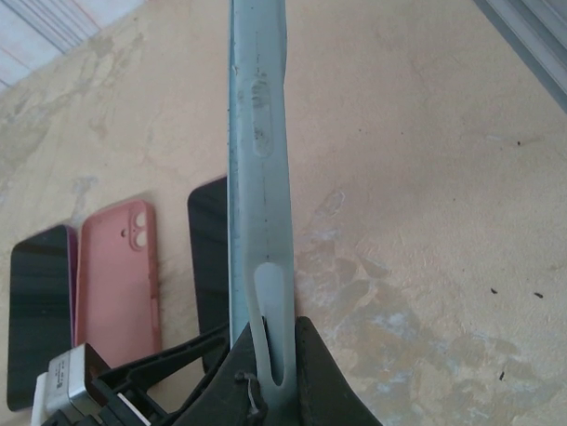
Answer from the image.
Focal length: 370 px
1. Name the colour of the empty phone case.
The empty phone case is pink.
2. What's the distance from my viewpoint to the dark phone at column 39, row 307 in centimeters?
about 31.1 cm
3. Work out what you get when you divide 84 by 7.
Dividing 84 by 7 gives 12.
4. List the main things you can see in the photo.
Two phones, a phone case, a long pale blue bar, black gripper parts, a worn surface
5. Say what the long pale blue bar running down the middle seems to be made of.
It seems to be made of plastic.
